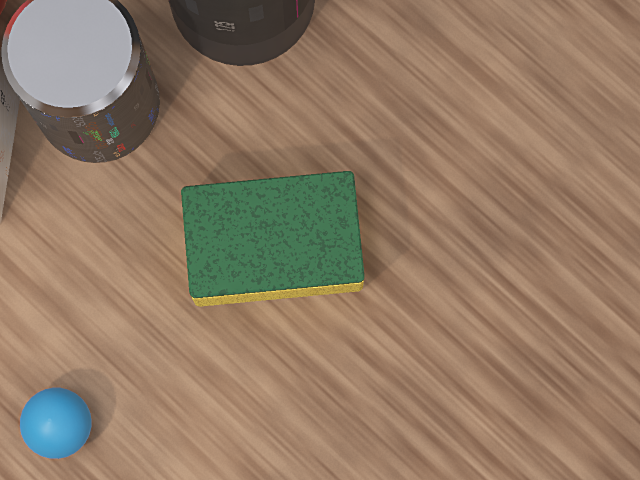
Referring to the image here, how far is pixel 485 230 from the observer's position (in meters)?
0.930

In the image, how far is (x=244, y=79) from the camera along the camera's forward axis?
3.112 ft

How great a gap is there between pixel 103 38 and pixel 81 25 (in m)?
0.014

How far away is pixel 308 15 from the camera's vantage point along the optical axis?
0.938 meters

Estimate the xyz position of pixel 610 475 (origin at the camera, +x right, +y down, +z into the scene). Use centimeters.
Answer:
(16.6, 13.5, 90.3)

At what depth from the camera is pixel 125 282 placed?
925 mm

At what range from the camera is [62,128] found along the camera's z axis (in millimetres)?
860

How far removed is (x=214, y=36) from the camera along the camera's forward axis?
90.2 centimetres

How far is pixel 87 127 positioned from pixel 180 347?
5.69 inches

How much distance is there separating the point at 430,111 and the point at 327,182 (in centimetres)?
8.9

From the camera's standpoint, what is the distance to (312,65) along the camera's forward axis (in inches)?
37.40

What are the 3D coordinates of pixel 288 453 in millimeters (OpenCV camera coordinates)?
(-18, 122, 906)

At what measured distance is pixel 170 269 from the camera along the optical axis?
36.48 inches

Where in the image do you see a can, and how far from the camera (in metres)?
(82, 76), 0.835 metres

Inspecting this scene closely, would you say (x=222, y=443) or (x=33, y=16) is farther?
(x=222, y=443)

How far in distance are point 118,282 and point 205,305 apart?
5.4cm

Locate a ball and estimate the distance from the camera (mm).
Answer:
[55, 423], 870 mm
